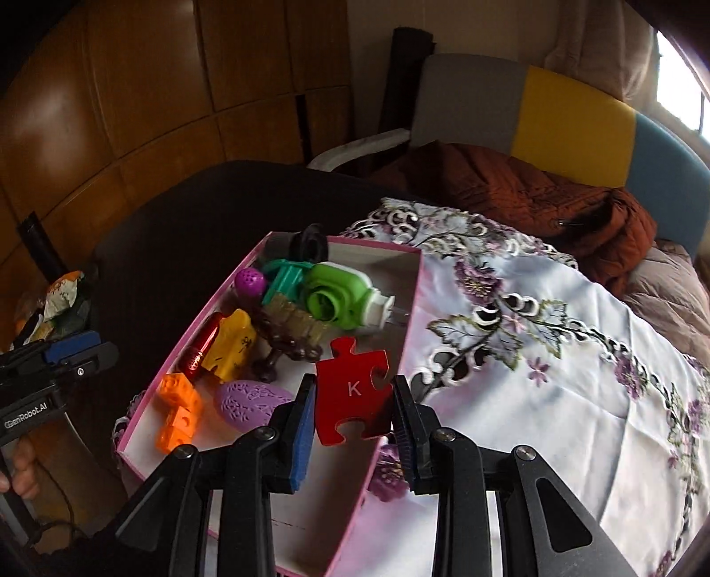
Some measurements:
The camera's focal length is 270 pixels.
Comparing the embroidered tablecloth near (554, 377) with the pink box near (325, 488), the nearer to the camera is the pink box.
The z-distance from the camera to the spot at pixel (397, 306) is 25.9 centimeters.
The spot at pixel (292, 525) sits 13.8 centimeters from the camera.
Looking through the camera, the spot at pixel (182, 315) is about 27.8 centimeters away.
